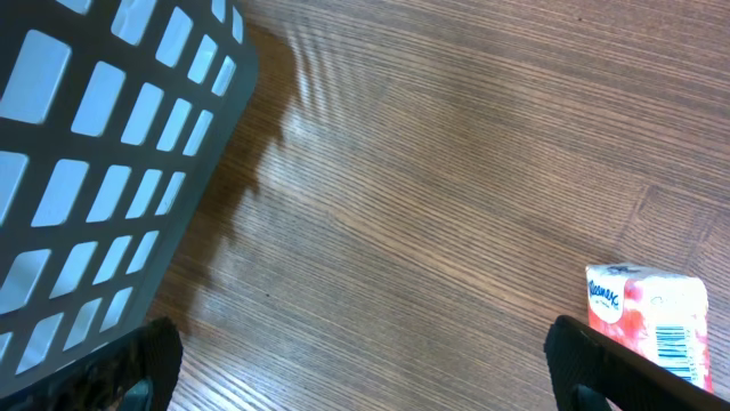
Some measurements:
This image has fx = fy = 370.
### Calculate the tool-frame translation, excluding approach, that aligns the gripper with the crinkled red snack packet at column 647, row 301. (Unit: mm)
right by 126 mm, down by 37 mm

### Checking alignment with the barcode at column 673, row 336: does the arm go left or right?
right

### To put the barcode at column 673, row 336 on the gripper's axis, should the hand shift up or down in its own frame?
down

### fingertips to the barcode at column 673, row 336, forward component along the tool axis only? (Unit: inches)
~1.9 in

